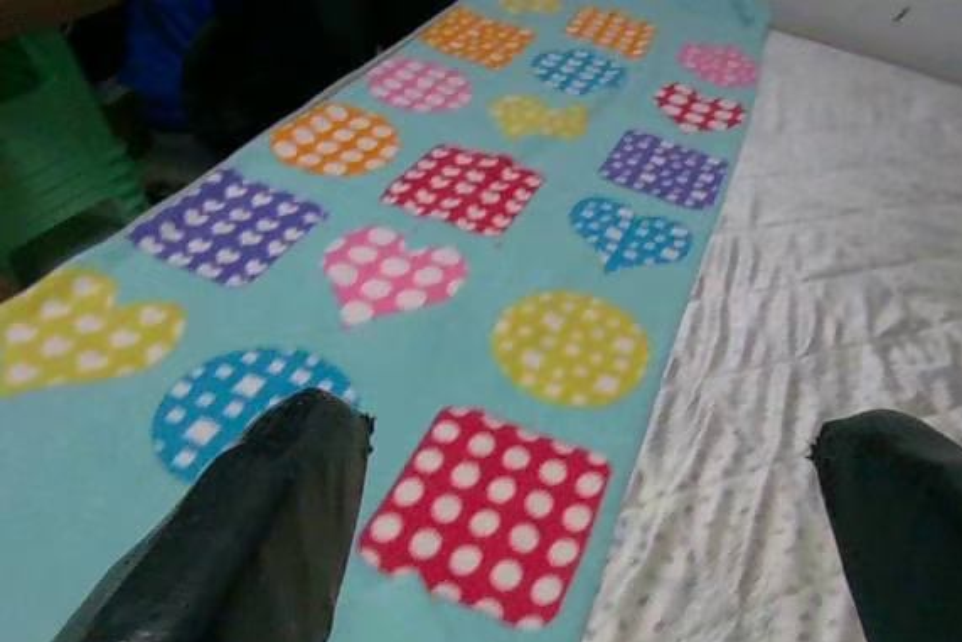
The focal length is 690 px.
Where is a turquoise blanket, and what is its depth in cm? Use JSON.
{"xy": [459, 248], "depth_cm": 63.3}
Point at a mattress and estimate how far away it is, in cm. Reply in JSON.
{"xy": [893, 265], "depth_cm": 73.3}
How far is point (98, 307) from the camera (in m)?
0.52
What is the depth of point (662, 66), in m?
0.97
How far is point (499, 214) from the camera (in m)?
0.68
